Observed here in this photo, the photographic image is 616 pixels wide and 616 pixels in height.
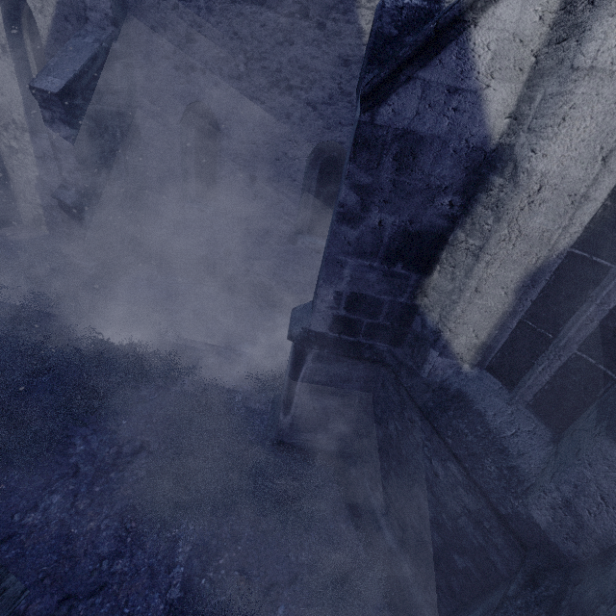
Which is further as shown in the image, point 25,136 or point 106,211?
point 25,136

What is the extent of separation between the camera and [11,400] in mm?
4289

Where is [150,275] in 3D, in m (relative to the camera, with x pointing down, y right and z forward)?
(-0.87, -4.24, 8.30)

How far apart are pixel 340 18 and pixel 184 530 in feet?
24.7

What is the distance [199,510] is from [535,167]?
480 cm

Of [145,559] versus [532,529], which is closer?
[532,529]

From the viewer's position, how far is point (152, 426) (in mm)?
4898

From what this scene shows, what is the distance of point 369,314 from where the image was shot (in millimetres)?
3502

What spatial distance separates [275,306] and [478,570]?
6206mm

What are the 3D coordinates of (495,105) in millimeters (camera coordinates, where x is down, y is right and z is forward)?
(-1531, 1415, 2328)

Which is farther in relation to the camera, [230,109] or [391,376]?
[230,109]

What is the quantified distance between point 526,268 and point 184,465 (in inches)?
183

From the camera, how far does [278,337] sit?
7.26 meters

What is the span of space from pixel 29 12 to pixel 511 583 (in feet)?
38.1

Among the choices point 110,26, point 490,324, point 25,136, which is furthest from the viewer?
point 25,136

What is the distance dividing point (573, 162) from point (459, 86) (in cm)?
96

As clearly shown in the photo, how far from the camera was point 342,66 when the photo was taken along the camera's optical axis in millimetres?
5062

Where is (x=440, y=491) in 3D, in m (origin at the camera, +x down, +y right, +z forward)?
(1.81, 1.31, 3.04)

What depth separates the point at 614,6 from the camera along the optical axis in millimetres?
1733

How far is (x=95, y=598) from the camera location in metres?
3.26

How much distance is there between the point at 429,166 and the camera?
2613 mm

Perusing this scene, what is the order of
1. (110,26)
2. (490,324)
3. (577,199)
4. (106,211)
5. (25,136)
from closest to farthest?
(577,199) < (490,324) < (110,26) < (106,211) < (25,136)

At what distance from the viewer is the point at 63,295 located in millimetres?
6336
